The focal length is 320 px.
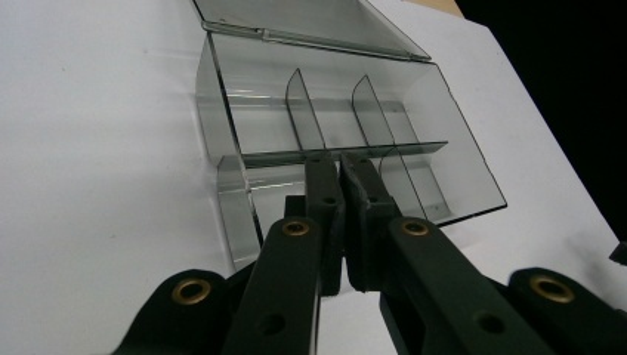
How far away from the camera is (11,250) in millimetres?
125

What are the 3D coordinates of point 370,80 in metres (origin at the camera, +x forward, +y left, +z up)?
(0.254, -0.045, 0.077)

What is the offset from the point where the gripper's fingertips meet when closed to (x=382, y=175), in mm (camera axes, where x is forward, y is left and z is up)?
(120, -40, 9)

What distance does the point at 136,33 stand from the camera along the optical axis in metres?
0.192

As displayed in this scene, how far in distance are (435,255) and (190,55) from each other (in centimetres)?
19.7

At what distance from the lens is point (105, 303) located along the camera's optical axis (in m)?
0.132

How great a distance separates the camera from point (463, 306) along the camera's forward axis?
5.2 cm

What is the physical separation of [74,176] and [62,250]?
0.034 meters

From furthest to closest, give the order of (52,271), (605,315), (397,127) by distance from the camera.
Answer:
(397,127)
(52,271)
(605,315)

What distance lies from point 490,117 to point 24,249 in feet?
1.308

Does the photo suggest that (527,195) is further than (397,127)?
Yes

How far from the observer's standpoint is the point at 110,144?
0.158 m

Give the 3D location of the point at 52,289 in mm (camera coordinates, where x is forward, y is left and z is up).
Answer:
(126, 103, -44)

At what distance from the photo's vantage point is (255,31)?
6.92 inches

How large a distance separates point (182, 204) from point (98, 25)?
11.7 cm

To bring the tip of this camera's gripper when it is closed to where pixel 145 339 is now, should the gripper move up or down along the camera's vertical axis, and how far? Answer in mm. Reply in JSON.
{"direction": "down", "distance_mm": 18}

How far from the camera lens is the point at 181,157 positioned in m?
0.173

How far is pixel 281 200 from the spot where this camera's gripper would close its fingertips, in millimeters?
81

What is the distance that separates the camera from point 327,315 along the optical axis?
0.174 meters

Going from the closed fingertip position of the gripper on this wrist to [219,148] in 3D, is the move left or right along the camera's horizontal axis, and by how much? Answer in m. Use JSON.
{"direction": "left", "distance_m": 0.057}

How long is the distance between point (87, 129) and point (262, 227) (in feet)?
0.326

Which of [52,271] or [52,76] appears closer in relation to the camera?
[52,271]

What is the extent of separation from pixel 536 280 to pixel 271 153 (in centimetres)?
13.0

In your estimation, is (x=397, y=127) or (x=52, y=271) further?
(x=397, y=127)

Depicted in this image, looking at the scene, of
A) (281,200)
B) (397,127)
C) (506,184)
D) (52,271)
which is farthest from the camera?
(506,184)

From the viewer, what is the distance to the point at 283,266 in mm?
62

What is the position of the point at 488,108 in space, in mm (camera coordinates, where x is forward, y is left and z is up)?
(364, -199, 79)
